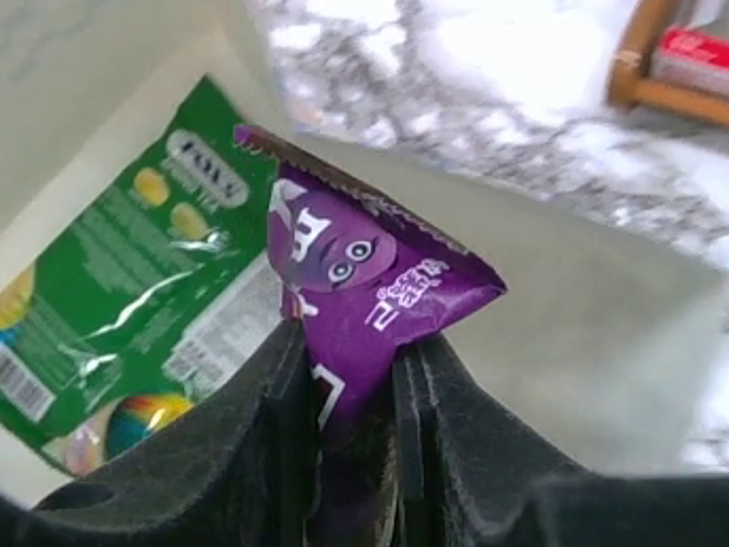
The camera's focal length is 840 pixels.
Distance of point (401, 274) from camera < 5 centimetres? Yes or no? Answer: no
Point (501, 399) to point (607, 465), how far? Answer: approx. 5.2 centimetres
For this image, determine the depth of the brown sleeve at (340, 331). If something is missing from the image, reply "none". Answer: none
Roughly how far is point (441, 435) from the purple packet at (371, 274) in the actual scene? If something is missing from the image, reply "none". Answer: approx. 4.3 centimetres
